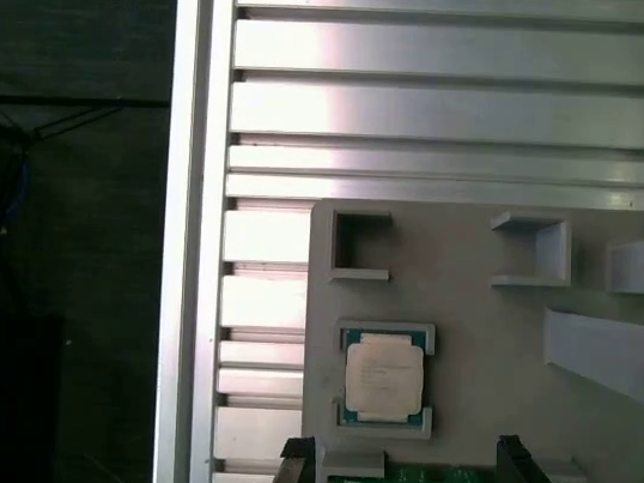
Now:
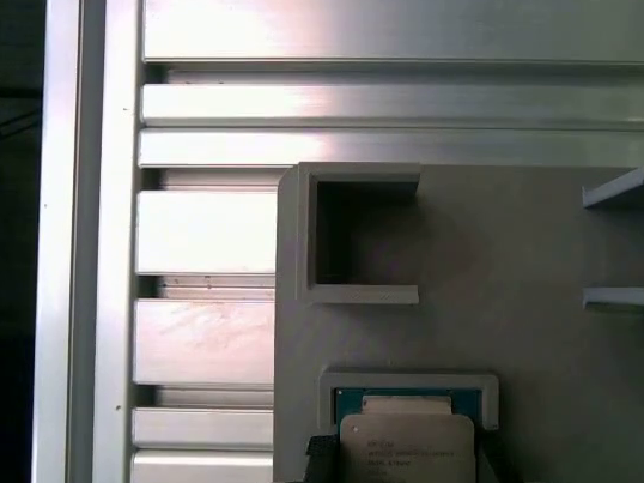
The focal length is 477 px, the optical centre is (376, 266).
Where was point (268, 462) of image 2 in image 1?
[300, 375]
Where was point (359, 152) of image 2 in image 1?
[361, 191]
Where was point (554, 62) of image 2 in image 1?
[479, 140]
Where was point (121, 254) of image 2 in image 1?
[214, 249]
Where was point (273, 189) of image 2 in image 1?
[308, 212]
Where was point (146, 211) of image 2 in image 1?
[230, 223]
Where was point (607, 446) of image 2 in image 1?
[500, 368]
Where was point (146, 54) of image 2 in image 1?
[232, 127]
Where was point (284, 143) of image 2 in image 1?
[314, 184]
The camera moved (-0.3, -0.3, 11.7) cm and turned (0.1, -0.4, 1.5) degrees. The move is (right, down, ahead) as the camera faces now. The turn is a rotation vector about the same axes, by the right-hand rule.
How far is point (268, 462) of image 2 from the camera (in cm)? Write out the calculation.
Same point in image 1: (300, 375)
Lens distortion: small
Corrected for the turn = (300, 375) rotated by (-0.1, 0.4, -1.5) degrees = (306, 378)
Shift in y = 378 - 462 = -84 px
Pixels from centre = 378 - 266 = 112 px
Depth = (focal length * move down - pixels from centre * move ahead) / shift = (477 * (-0.3) - 112 * 11.7) / (-84) = (-143.1 - 1310.4) / (-84) = -1453.5 / (-84) = 17.3 cm
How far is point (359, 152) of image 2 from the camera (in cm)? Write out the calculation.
Same point in image 1: (361, 191)
Lens distortion: small
Corrected for the turn = (361, 191) rotated by (-0.1, 0.4, -1.5) degrees = (362, 192)
Shift in y = 192 - 152 = 40 px
Pixels from centre = 192 - 266 = -74 px
Depth = (focal length * move down - pixels from centre * move ahead) / shift = (477 * (-0.3) - (-74) * 11.7) / 40 = (-143.1 - (-865.8)) / 40 = 722.7 / 40 = 18.1 cm
